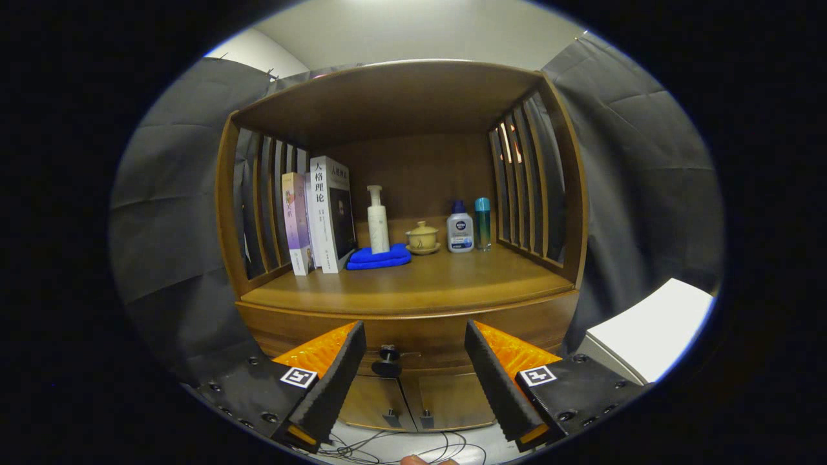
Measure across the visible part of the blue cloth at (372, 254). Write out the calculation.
Real size ≈ 12.1 cm
Edges: (351, 257), (407, 250)
Size in the image = √((407 - 351)² + (257 - 250)²) = 56 px
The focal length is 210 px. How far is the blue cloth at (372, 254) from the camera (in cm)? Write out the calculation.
Depth = focal length × real size / size in the image = 210 × 12.1 / 56 = 45.4 cm
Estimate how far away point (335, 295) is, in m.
0.302
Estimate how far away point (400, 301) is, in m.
0.277
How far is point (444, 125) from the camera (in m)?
0.487
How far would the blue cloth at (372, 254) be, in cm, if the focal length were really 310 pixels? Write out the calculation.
Depth = focal length × real size / size in the image = 310 × 12.1 / 56 = 67.0 cm
